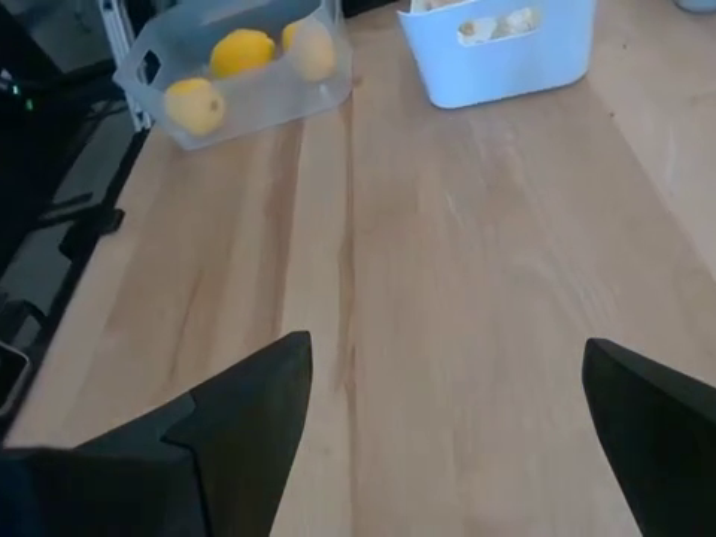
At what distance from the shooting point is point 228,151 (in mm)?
458

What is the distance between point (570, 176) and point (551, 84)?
0.096 m

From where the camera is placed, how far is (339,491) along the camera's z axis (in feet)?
0.735

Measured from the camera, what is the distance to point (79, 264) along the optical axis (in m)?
0.424

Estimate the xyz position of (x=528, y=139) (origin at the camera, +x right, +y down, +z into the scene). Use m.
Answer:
(0.119, -0.090, 0.327)

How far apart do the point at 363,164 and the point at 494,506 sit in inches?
10.17

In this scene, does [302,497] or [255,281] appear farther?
[255,281]

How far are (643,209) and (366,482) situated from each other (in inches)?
8.20

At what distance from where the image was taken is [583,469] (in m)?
0.191

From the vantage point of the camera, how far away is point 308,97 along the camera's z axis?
0.441 meters

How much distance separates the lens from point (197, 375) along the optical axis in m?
0.301

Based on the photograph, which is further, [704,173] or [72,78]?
[72,78]

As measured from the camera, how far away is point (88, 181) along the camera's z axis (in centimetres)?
51.7

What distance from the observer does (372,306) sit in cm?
28.5

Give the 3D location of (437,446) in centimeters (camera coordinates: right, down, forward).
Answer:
(3.7, 8.2, 21.9)

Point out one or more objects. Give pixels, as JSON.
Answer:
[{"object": "clear basket", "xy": [184, 73]}]

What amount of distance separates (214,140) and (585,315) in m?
0.376

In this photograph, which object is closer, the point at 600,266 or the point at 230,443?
the point at 230,443
